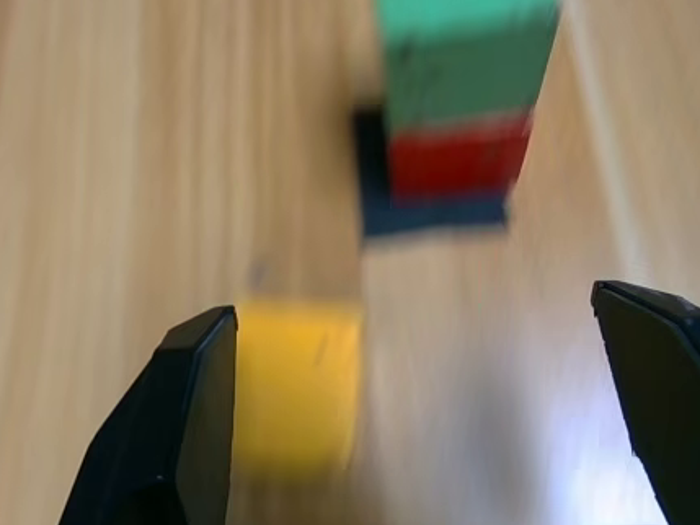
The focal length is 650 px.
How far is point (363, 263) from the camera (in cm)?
21.8
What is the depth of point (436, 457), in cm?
19.5
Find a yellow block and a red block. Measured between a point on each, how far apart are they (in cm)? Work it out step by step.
Yellow block: pixel (296, 348), depth ≈ 17.0 cm
Red block: pixel (465, 157), depth ≈ 19.9 cm
Offset across the image ≈ 7.6 cm
Depth offset = 19.9 - 17.0 = 2.9 cm
Total distance = √(offset across the image² + depth offset²) = √(7.6² + 2.9²) = 8.1 cm
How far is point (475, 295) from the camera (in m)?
0.210
